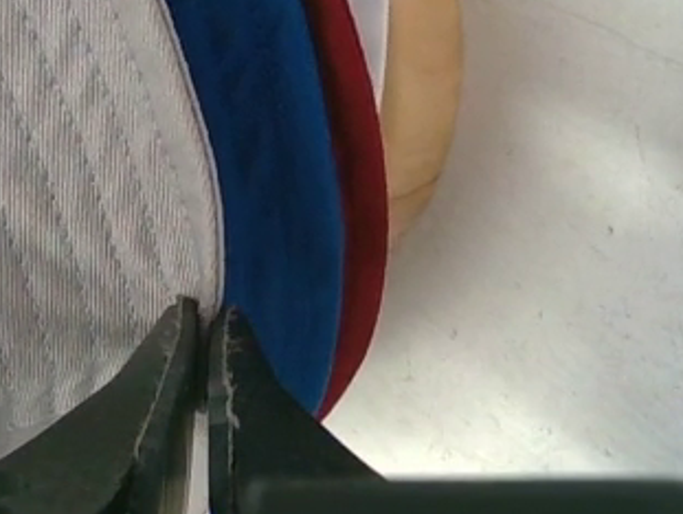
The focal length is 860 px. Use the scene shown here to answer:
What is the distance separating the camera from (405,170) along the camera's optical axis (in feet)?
0.72

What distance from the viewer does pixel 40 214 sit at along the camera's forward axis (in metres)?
0.13

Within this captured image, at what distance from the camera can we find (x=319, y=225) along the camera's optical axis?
155 mm

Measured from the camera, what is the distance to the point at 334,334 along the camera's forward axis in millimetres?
166

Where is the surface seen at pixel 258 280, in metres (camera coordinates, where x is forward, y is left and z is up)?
(0.160, 0.016, -0.004)

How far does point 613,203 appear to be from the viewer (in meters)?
0.19

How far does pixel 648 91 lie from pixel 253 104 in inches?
3.31

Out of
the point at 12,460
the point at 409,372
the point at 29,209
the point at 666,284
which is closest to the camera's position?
the point at 12,460

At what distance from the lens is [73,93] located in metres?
0.13

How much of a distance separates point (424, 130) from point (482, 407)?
0.08 m

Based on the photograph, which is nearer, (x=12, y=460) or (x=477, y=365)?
(x=12, y=460)

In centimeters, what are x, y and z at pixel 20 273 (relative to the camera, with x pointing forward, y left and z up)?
(13.5, 5.2, -0.3)

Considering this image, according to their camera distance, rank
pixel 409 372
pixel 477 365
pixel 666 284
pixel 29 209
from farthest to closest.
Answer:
pixel 409 372
pixel 477 365
pixel 666 284
pixel 29 209

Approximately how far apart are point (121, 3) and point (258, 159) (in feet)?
0.12

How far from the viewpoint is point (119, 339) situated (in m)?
0.15

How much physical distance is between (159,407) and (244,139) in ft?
0.21

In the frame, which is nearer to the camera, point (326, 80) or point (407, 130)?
point (326, 80)

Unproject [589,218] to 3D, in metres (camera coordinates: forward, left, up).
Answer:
(0.199, -0.055, 0.009)

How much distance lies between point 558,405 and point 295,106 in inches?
4.50

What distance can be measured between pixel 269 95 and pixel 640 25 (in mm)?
81

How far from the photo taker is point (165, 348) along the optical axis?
0.12m

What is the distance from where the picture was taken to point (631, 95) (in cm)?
18.3

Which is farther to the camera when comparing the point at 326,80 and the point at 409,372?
the point at 409,372
